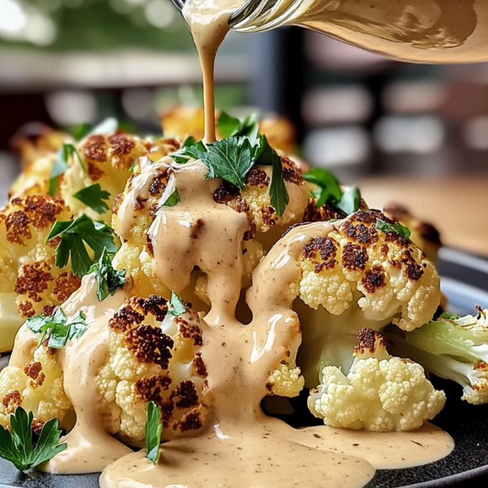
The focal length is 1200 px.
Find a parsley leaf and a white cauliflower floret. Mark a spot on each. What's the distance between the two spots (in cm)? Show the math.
Parsley leaf: pixel (276, 177), depth ~ 37.2 cm
White cauliflower floret: pixel (153, 369), depth ~ 34.1 cm
Gap in the image plane ~ 6.8 cm
Depth gap = 37.2 - 34.1 = 3.1 cm
Total distance = sqrt(gap in the image plane**2 + depth gap**2) = sqrt(6.8**2 + 3.1**2) = 7.5 cm
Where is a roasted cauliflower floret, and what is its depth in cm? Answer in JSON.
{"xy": [218, 193], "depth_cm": 37.0}
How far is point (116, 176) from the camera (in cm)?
41.1
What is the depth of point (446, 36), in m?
0.351
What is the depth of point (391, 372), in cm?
34.8
